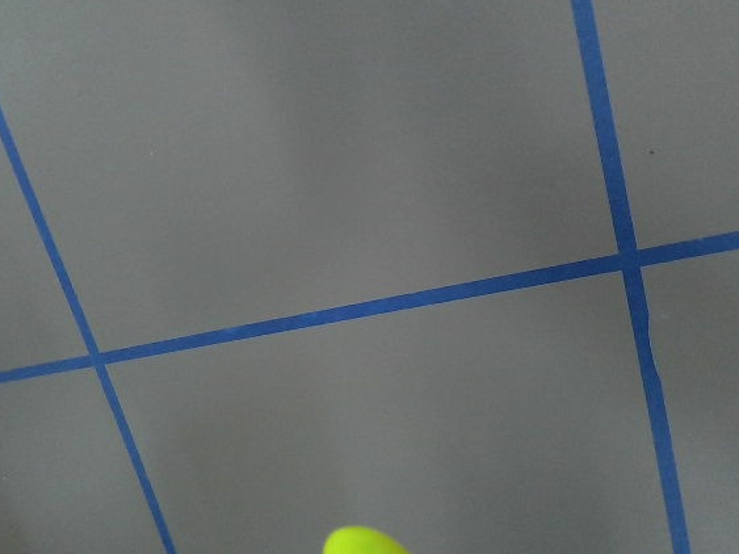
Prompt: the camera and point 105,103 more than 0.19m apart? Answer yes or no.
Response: Yes.

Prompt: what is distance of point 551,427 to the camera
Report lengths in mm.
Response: About 380mm.

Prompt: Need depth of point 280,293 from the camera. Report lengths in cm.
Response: About 41.1cm.

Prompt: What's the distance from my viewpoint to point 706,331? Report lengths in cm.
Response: About 33.8cm.

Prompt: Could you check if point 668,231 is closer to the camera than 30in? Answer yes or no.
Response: Yes.

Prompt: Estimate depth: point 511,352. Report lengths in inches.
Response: About 14.8in.

